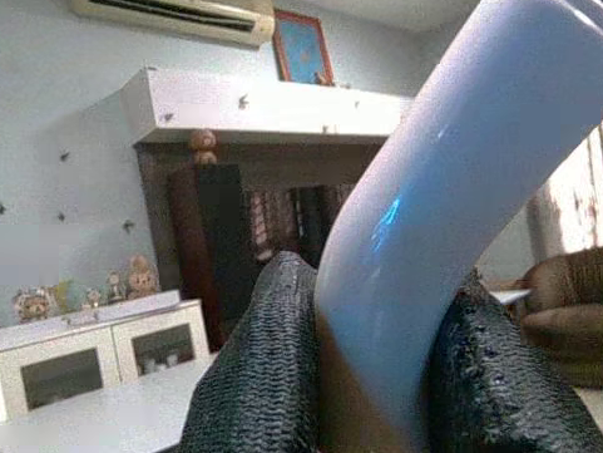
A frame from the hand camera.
(1) From where this photo was taken, how far away is the pale blue handle near (x=445, y=196)?
Solution: Somewhere near 7.1 cm.
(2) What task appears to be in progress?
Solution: The gripper appears to be holding or moving a smooth, pale, curved object.
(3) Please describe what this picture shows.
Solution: The picture shows a pale, glossy, curved object between two dark, textured gripper fingers in a living room with white cabinets, small figurines, a wall-mounted air conditioner and a brown sofa.
(4) Between the surface at (x=513, y=38) and the surface at (x=258, y=300), what's the distance?
Solution: About 5.3 cm.
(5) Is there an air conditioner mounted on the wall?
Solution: Yes, an air conditioner is mounted high on the wall.
(6) How far is the pale blue handle near (x=445, y=196) located from the surface at (x=375, y=241)?
Solution: Roughly 1.2 cm in a straight line.
